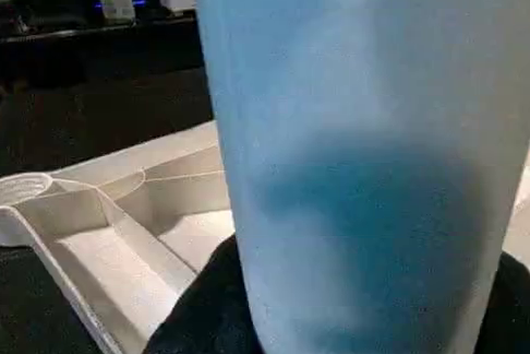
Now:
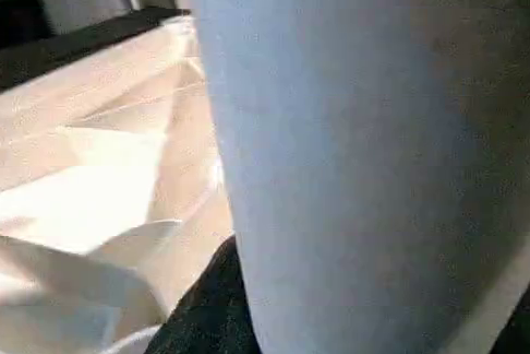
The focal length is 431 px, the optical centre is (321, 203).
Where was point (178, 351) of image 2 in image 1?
on the gripper
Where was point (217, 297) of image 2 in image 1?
on the gripper
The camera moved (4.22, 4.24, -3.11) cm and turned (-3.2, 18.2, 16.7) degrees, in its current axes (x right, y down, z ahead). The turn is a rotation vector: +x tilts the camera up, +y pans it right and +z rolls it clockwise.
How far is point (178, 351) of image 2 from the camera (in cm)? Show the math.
Match in image 1: it moves with the camera, so can't triangulate
Depth by eye ≈ 6.9 cm
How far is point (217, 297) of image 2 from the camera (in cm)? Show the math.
Match in image 1: it moves with the camera, so can't triangulate
Depth by eye ≈ 7.9 cm
